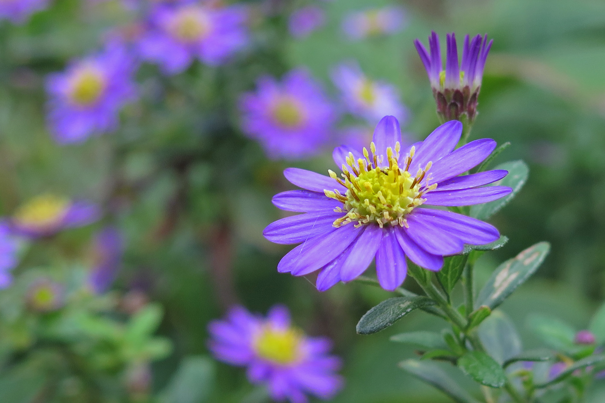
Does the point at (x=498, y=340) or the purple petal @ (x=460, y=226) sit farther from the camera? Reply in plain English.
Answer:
Of the point at (x=498, y=340) and the purple petal @ (x=460, y=226), the more remote from the camera is the point at (x=498, y=340).
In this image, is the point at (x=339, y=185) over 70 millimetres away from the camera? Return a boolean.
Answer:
True
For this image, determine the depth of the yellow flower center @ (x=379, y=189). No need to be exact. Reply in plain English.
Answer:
Relative to the camera, the yellow flower center @ (x=379, y=189) sits at a depth of 129 millimetres.
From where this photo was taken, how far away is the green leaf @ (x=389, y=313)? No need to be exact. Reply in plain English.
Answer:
The camera is separated from the green leaf @ (x=389, y=313) by 113 millimetres.
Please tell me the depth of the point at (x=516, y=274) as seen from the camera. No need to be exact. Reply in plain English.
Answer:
In camera coordinates, the point at (x=516, y=274) has a depth of 131 millimetres.
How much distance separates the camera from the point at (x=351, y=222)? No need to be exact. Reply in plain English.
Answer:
Along the camera's viewing axis, the point at (x=351, y=222) is 125 millimetres out.
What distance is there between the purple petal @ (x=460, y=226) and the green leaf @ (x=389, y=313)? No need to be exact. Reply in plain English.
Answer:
The segment joining the purple petal @ (x=460, y=226) and the green leaf @ (x=389, y=313) has a length of 15 millimetres.
